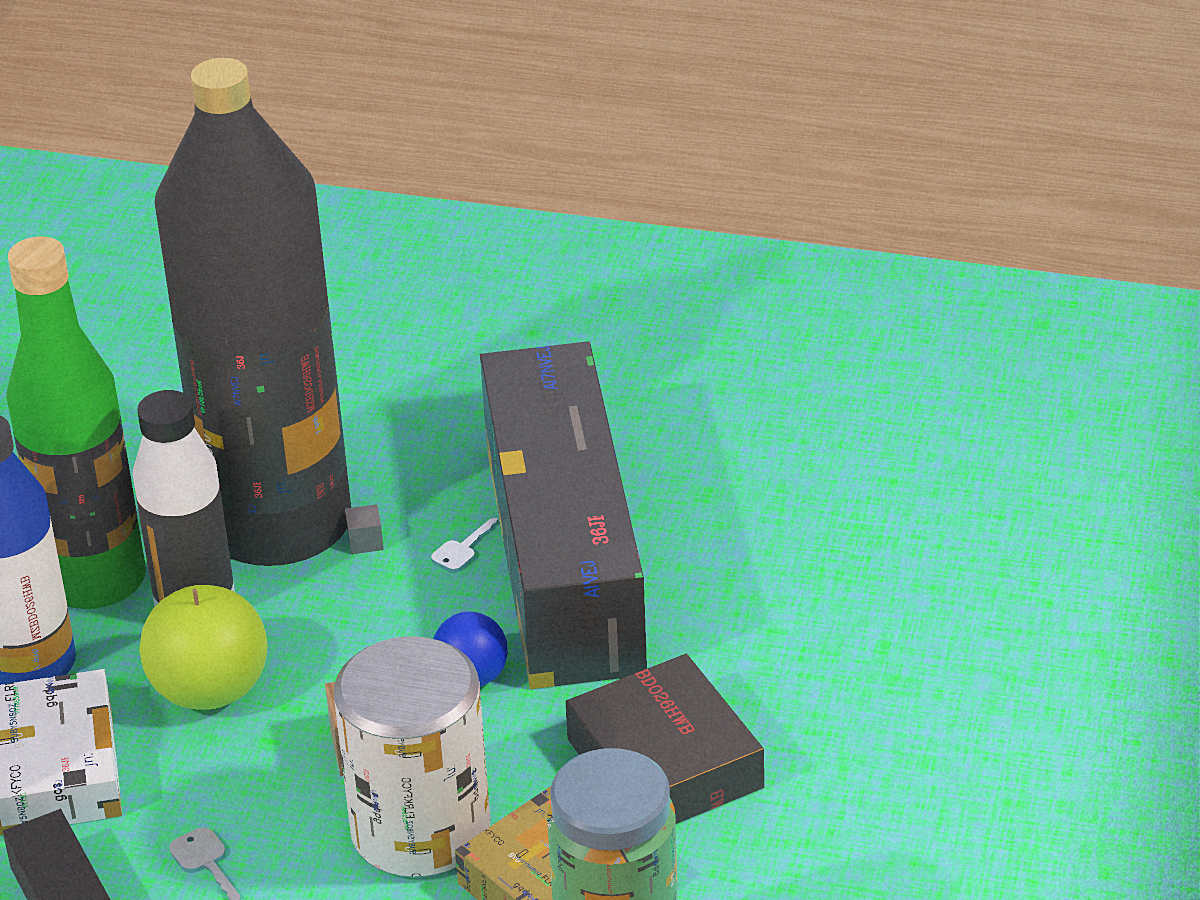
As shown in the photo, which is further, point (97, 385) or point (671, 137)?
point (671, 137)

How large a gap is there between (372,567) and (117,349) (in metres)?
0.28

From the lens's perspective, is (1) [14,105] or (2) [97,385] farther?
(1) [14,105]

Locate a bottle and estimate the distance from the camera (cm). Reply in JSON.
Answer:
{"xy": [254, 323], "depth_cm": 175.0}

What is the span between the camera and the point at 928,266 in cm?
206.5

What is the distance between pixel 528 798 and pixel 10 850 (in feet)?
0.90

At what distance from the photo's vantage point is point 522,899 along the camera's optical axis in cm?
161.9

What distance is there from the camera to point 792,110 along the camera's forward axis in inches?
132.44

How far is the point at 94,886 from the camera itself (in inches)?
64.25

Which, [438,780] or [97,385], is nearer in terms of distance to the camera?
[438,780]

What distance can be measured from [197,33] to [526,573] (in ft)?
6.25

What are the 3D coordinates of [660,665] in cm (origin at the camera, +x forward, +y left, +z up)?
(174.1, -3.3, -11.7)

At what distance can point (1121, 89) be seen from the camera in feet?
11.06

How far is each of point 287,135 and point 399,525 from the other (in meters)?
1.54

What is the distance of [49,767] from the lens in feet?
5.58

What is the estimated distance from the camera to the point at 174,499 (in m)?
1.76

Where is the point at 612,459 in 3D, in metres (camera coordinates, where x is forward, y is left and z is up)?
(1.809, -0.007, -0.005)

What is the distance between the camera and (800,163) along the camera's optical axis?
10.788ft
